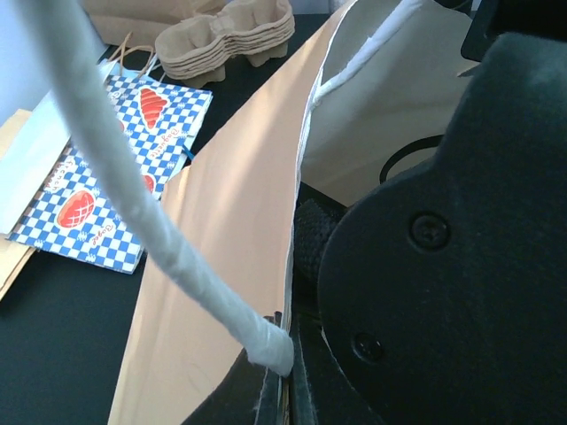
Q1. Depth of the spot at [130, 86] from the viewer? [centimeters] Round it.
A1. The spot at [130, 86] sits about 51 cm away.

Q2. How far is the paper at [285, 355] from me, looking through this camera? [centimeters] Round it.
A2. I'd say 7 cm.

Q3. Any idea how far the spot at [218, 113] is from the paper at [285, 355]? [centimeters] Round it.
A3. Somewhere around 50 cm.

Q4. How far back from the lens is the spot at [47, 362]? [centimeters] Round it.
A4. Depth: 36 cm.

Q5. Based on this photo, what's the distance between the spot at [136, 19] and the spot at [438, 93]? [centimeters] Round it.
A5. I'd say 62 cm.

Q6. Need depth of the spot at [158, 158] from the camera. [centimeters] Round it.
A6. The spot at [158, 158] sits about 45 cm away.

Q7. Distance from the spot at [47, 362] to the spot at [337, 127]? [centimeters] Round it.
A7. Roughly 39 cm.

